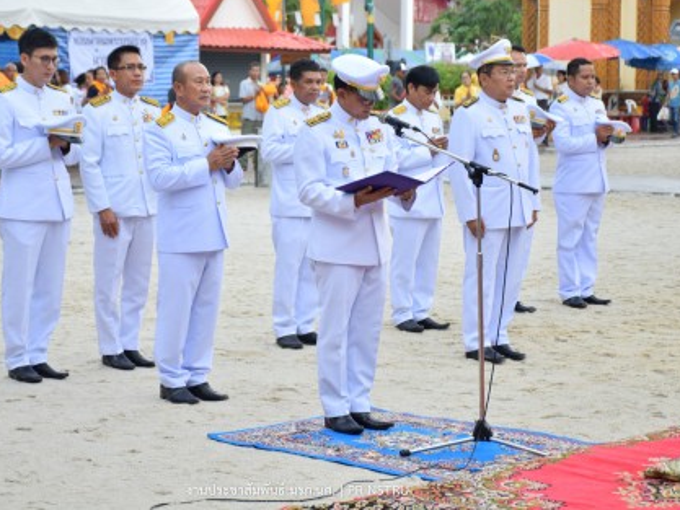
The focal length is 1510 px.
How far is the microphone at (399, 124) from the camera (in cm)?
739.3
